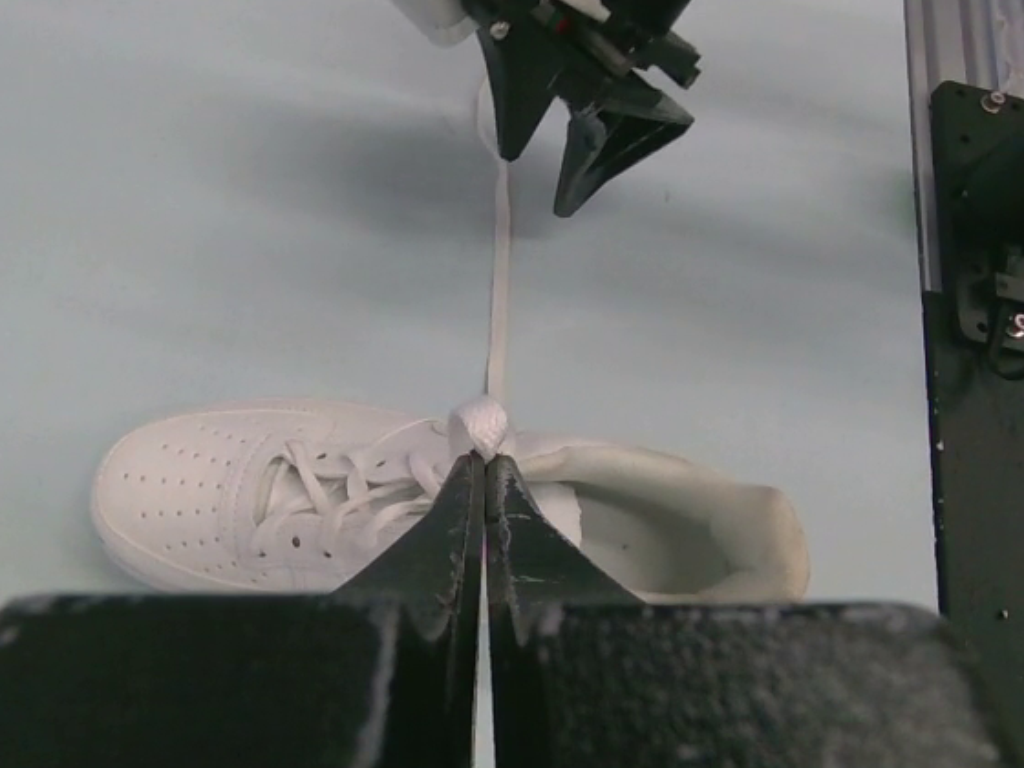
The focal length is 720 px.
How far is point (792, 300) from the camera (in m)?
0.417
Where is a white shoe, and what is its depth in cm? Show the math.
Location: (260, 496)
Edges: (94, 490), (787, 504)
Apparent size = sqrt((787 - 94)**2 + (504 - 490)**2) = 693 px
Physical size ~ 26.4 cm
Depth = focal length * physical size / apparent size = 720 * 26.4 / 693 = 27.4 cm
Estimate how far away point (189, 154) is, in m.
0.400
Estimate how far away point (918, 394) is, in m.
0.407
